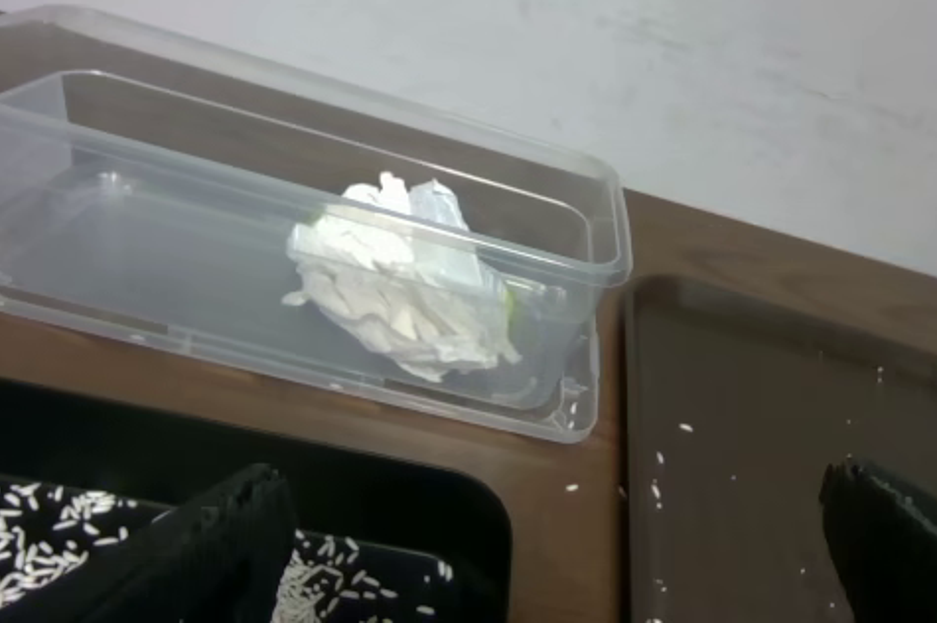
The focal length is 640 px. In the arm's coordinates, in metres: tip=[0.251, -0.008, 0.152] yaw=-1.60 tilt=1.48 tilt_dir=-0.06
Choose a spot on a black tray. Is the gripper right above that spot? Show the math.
Black tray: pixel (6, 432)
Spot straight below the gripper: below the picture
Offset right in the picture ≈ -0.159 m
Offset up in the picture ≈ 0.100 m
Picture right, in the arm's axes = (cos(yaw), sin(yaw)) = (cos(-1.60), sin(-1.60)) = (-0.029, -1.000)
Picture up, in the arm's axes = (-sin(yaw), cos(yaw)) = (1.000, -0.029)
Move = offset right × picture right + offset up × picture up = -0.159 × (-0.029, -1.000) + 0.100 × (1.000, -0.029) = (0.105, 0.156) m
Target = tip + move = (0.251, -0.008) + (0.105, 0.156) = (0.356, 0.148) m
Distance to move = √(0.105² + 0.156²) = 0.188 m
Lined up (within 0.02 m)? 0.188 ≥ 0.02, so no
